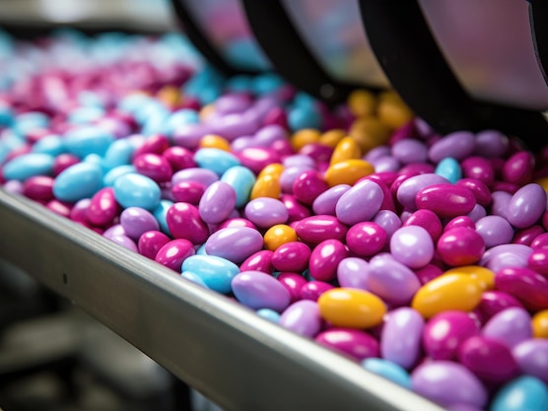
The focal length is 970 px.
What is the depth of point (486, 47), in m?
0.33
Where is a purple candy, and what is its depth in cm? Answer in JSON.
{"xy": [546, 362], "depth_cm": 22.2}
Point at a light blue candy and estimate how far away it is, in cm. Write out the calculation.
Location: (212, 271)
Edge pixels: (184, 260), (231, 279)
Span in pixels = √((231 - 184)² + (279 - 260)²) = 51 px
Physical span ≈ 1.4 cm
Depth = focal length × physical span / span in pixels = 970 × 1.4 / 51 = 26.6 cm
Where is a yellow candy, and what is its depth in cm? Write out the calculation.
Location: (447, 295)
Edge pixels: (411, 303), (481, 288)
Span in pixels = √((481 - 411)² + (303 - 288)²) = 72 px
Physical span ≈ 1.8 cm
Depth = focal length × physical span / span in pixels = 970 × 1.8 / 72 = 24.2 cm
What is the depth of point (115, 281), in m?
0.27
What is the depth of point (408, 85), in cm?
34.9
